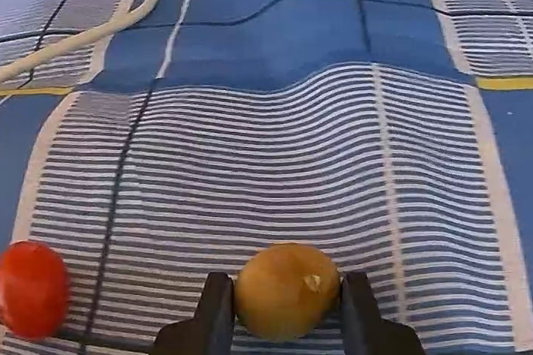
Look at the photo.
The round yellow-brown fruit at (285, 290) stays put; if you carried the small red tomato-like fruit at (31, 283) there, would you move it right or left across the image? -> right
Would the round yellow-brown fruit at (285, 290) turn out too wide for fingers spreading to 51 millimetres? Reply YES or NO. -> NO
